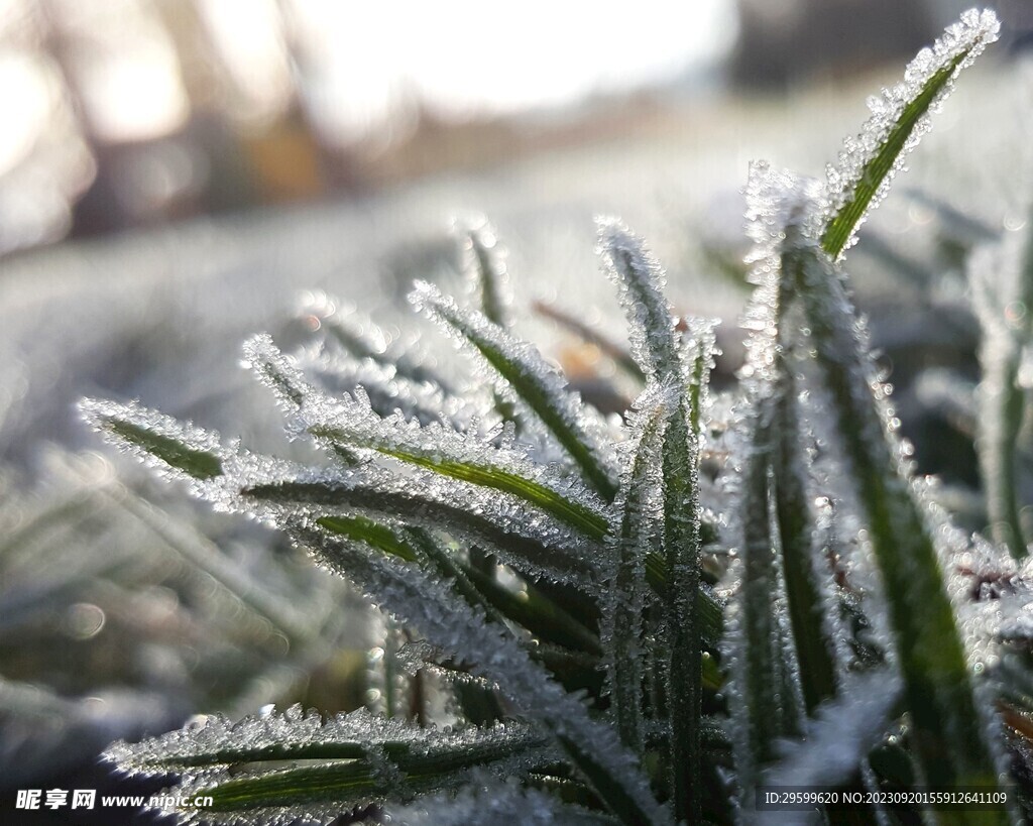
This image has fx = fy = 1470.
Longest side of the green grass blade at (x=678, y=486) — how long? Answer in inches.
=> Probably 2.0 in.
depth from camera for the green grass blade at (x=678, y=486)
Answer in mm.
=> It's about 123 mm away.
